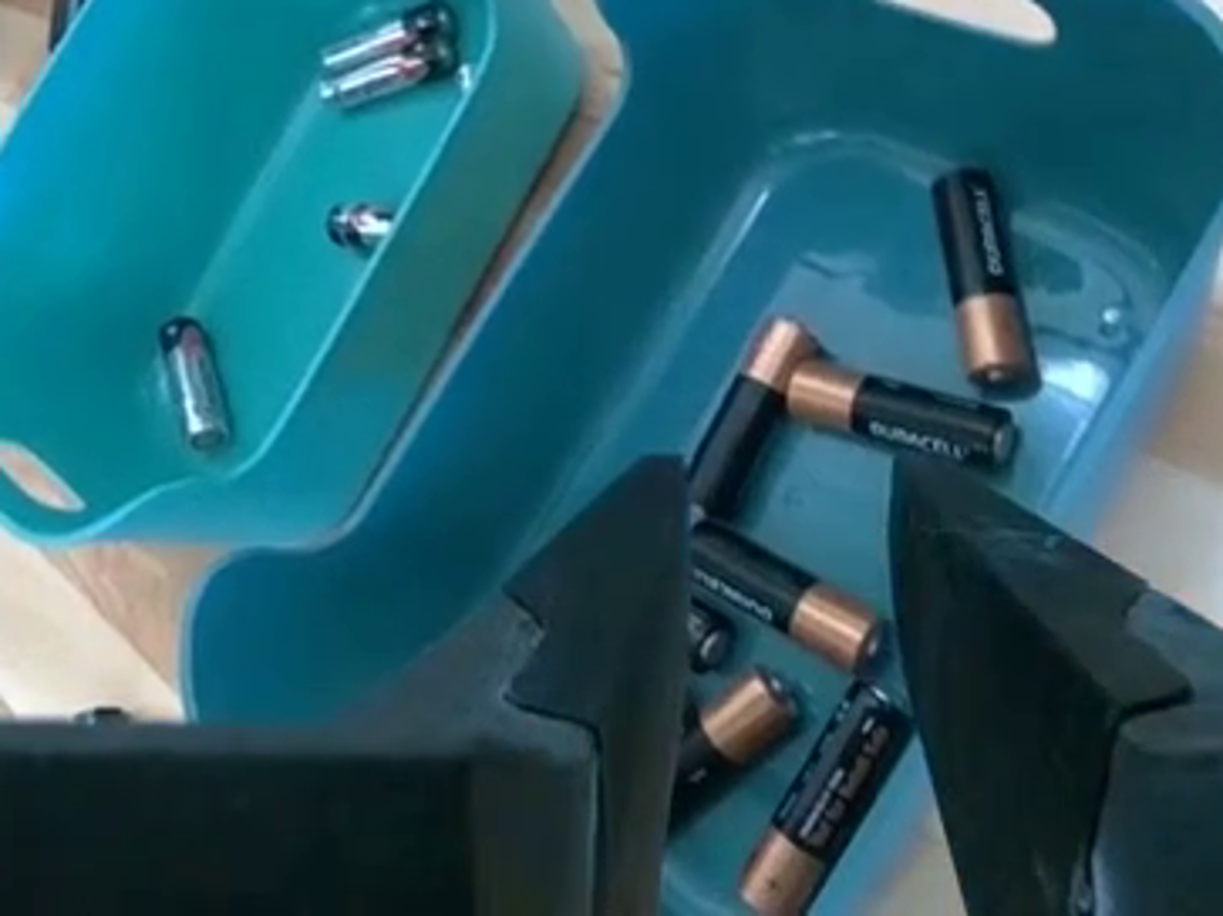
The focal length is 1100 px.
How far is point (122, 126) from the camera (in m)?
0.35
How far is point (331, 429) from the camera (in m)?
0.29
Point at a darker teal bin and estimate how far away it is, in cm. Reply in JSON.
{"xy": [739, 213], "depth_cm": 28.4}
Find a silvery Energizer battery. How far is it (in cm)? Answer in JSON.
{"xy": [183, 345], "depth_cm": 36.5}
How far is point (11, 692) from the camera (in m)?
0.37
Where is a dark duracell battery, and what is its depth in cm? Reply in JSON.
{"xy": [1002, 362], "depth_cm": 23.0}
